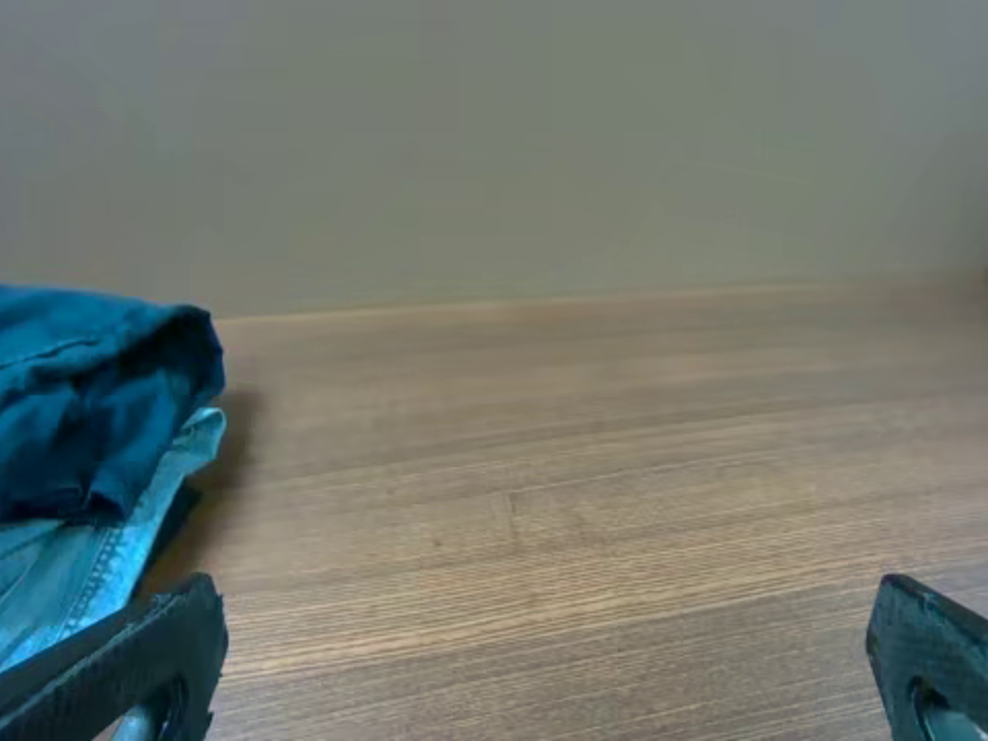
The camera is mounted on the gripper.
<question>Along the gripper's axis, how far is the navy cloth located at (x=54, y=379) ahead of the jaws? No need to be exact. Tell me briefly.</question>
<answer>Estimated 8 inches.</answer>
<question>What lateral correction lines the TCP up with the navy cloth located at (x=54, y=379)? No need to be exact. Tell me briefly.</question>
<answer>About 9 inches to the left, I think.</answer>
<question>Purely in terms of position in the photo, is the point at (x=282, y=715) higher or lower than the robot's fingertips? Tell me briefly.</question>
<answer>In the photo, the point at (x=282, y=715) appears lower than the robot's fingertips.</answer>
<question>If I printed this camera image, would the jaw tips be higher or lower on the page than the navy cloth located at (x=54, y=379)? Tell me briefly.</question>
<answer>In the camera image, the jaw tips appear lower than the navy cloth located at (x=54, y=379).</answer>
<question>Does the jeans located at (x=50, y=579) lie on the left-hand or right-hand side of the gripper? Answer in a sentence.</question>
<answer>It's left for the jeans located at (x=50, y=579).</answer>
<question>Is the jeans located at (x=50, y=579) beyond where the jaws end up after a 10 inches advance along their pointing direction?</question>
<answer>No.</answer>
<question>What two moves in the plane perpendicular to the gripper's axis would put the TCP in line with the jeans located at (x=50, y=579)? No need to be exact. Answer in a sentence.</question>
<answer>Move the gripper 8 inches to the left and 5 inches down.</answer>
